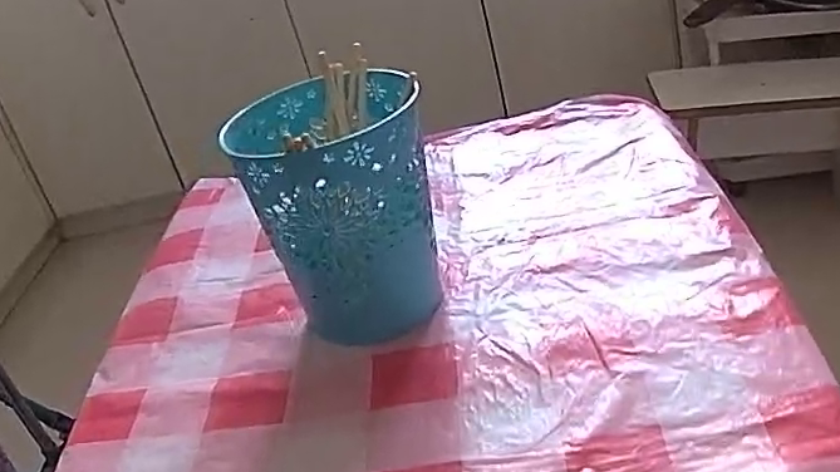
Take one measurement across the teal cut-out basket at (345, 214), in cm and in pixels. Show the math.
Actual span ≈ 19.5 cm
Edges: (315, 79), (345, 344)
Span in pixels = √((345 - 315)² + (344 - 79)²) = 267 px
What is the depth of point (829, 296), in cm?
100.8
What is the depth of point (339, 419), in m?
0.489
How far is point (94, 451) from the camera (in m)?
0.522
